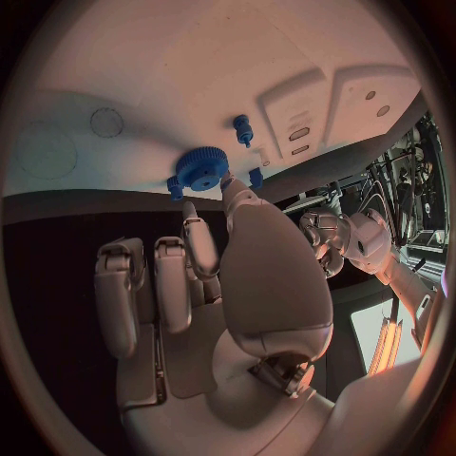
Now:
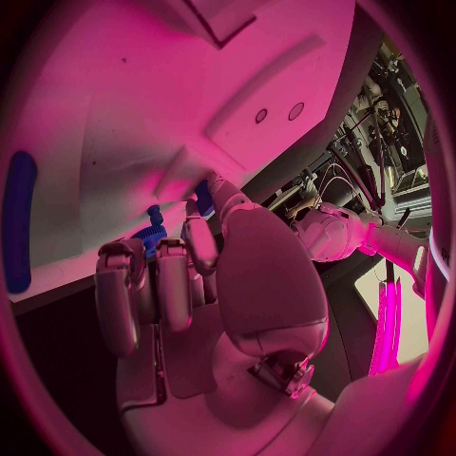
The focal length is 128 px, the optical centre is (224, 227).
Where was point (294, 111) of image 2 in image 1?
[380, 110]
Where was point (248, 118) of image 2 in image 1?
[364, 90]
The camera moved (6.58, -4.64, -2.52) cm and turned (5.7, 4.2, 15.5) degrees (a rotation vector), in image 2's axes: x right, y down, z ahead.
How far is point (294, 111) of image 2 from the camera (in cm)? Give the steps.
Same point in image 1: (380, 110)
Lens distortion: too large to triangulate
Depth by eye ≈ 10.0 cm
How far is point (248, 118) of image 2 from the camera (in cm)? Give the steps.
Same point in image 1: (364, 90)
Lens distortion: too large to triangulate
Depth by eye ≈ 8.4 cm
